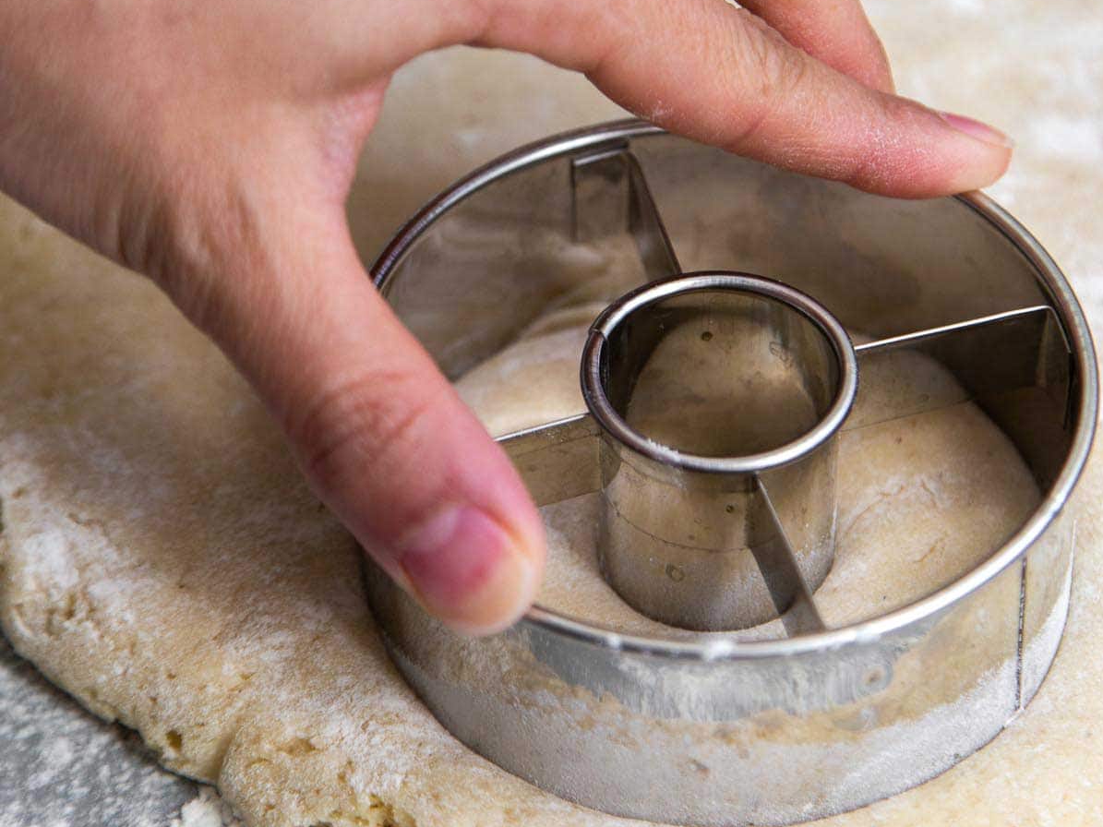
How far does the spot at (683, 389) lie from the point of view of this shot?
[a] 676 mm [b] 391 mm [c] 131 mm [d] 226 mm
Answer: [b]
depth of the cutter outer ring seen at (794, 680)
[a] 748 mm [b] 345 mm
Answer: [b]
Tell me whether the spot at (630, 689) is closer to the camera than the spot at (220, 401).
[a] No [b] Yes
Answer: [b]
